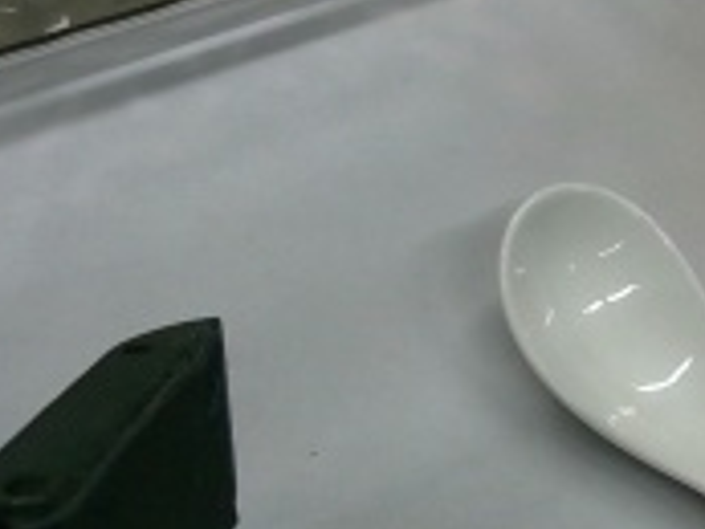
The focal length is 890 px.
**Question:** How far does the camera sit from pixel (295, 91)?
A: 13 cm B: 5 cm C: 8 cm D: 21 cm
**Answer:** D

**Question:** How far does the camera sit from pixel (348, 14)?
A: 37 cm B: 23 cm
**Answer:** B

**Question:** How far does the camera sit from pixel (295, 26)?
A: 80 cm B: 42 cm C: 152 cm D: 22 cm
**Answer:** D

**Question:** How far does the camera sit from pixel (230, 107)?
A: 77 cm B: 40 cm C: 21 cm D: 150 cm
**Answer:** C

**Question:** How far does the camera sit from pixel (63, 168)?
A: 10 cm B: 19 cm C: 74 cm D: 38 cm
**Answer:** B

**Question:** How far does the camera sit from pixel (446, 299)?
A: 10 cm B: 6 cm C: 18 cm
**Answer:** C

